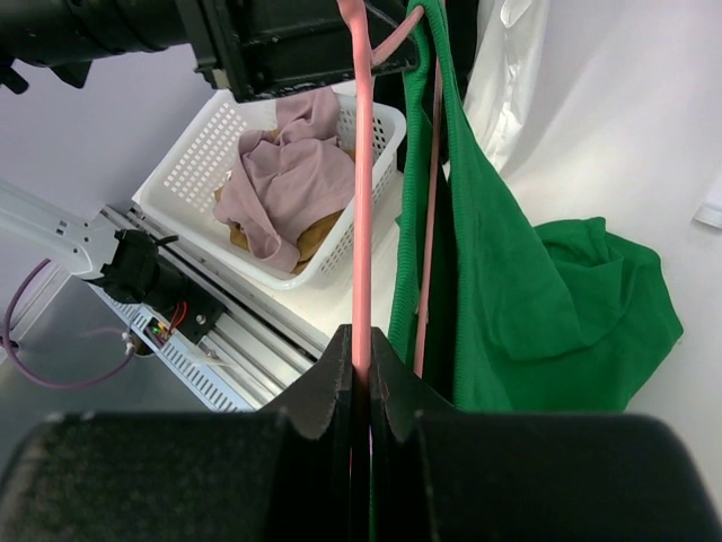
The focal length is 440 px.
Operator: How far back from the lens is the point at <216, 268>?
Robot: Roughly 26.8in from the viewpoint.
Operator: Report the point-to-point distance between the point at <216, 268> and the point at <205, 132>.
Robot: About 8.2in apart.
Operator: If I drew a straight line from the point at <10, 431> to the point at <142, 326>, how long would it be?
Robot: approx 11.1in
